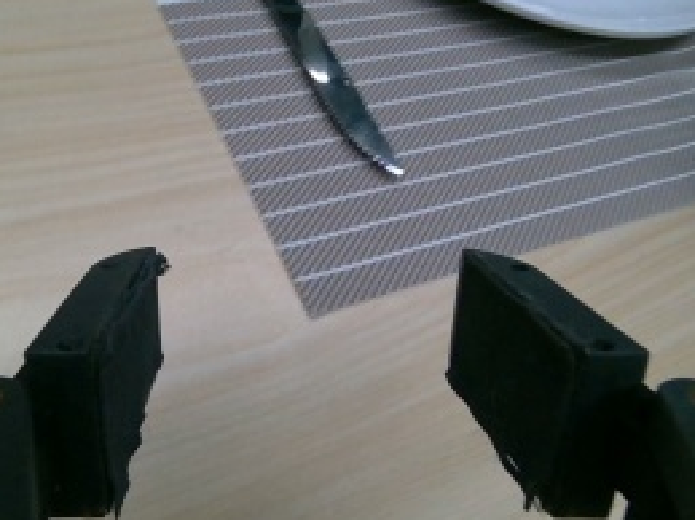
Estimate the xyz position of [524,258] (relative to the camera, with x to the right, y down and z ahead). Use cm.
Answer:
(5.8, 0.0, 20.5)

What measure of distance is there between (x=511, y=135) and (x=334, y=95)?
0.233ft

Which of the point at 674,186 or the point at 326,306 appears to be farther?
the point at 674,186

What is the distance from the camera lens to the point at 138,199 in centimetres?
17.8

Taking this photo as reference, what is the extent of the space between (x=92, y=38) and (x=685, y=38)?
276 mm

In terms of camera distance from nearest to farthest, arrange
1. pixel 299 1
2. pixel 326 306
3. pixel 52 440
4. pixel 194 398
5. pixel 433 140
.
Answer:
pixel 52 440 < pixel 194 398 < pixel 326 306 < pixel 433 140 < pixel 299 1

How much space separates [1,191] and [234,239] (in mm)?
74

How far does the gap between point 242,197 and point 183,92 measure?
0.052 metres

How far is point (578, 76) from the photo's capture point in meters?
0.269

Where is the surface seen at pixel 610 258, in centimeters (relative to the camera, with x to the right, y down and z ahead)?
(8.9, 0.0, 21.4)

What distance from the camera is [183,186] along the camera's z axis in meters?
0.186

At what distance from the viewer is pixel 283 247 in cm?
18.2

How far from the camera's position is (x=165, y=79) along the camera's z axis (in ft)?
0.689

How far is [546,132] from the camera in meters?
0.243

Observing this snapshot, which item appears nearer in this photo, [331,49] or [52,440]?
[52,440]

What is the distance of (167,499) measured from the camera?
13.4 cm

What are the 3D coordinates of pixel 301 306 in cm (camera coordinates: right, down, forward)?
(-1.4, 1.4, 17.3)

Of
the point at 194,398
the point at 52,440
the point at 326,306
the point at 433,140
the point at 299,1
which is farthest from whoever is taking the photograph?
the point at 299,1

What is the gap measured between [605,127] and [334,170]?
12.1 centimetres

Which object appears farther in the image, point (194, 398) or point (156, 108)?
point (156, 108)

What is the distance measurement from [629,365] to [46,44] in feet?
0.715

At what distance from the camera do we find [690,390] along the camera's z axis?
2.88 inches

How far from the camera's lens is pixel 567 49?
0.916 feet
